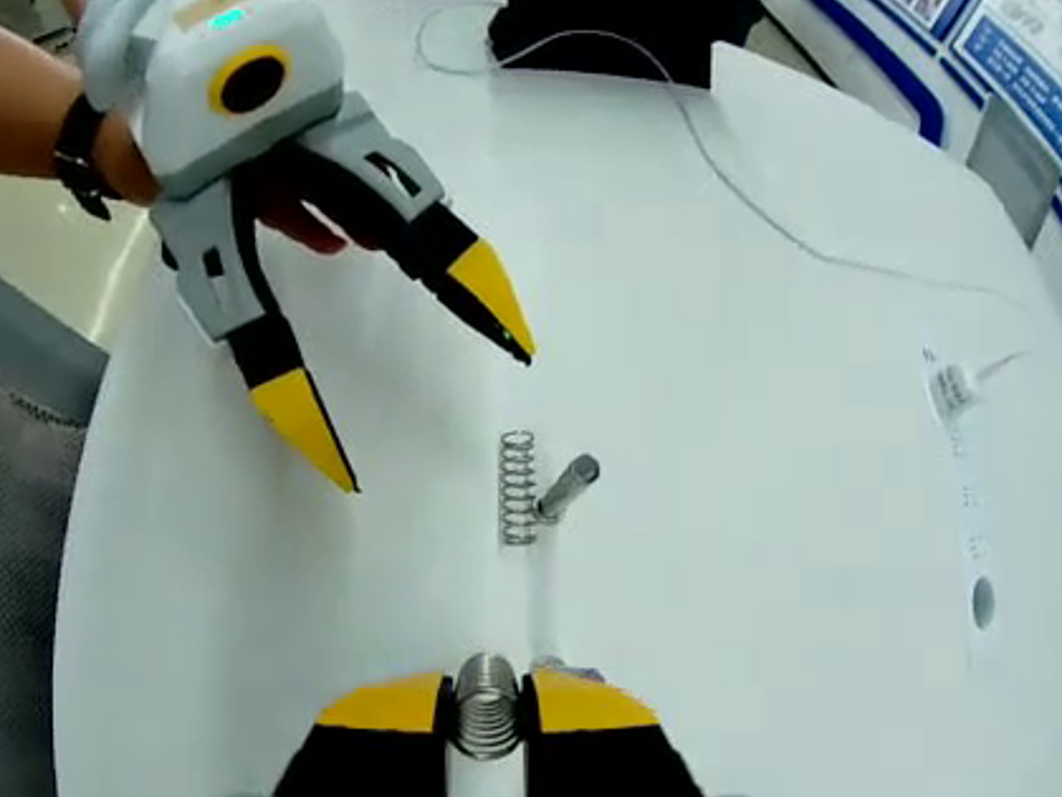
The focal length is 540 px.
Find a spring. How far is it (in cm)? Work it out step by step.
Position in the image: (519, 519)
Edges: (518, 431), (518, 545)
Span in pixels = 545 − 431 = 114 px
Actual span ≈ 5.5 cm
Depth = focal length × actual span ÷ span in pixels = 540 × 5.5 ÷ 114 = 26.1 cm
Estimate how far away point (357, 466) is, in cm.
24.2
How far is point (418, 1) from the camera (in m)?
0.453
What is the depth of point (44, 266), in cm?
106.0
